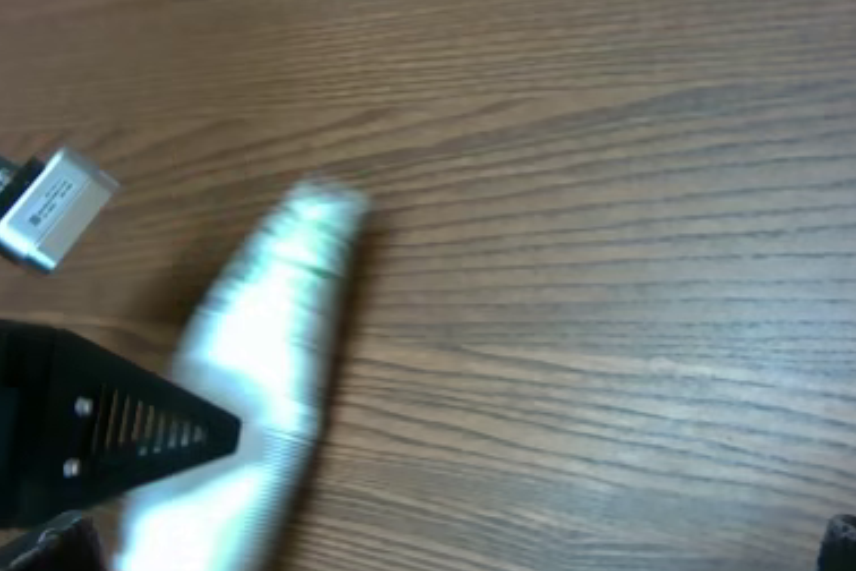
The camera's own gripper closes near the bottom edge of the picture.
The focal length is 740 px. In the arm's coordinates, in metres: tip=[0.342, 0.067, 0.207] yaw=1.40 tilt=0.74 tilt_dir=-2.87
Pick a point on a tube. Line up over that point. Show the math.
Tube: pixel (202, 522)
Going straight down, the gripper lands at: (653, 487)
Gap right in the image ≈ -0.223 m
Gap up in the image ≈ -0.023 m
Image right, in the arm's axes = (cos(yaw), sin(yaw)) = (cos(1.40), sin(1.40)) = (0.170, 0.985)
Image up, in the arm's axes = (-sin(yaw), cos(yaw)) = (-0.985, 0.170)
Move = gap right * image right + gap up * image up = -0.223 * (0.170, 0.985) + (-0.023) * (-0.985, 0.170) = (-0.015, -0.224) m
Target = tip + move = (0.342, 0.067) + (-0.015, -0.224) = (0.327, -0.157) m
Length of the move = sqrt((-0.015)^2 + (-0.224)^2) = 0.225 m
Lined up to begin with (within 0.02 m)? 0.225 >= 0.02, so no
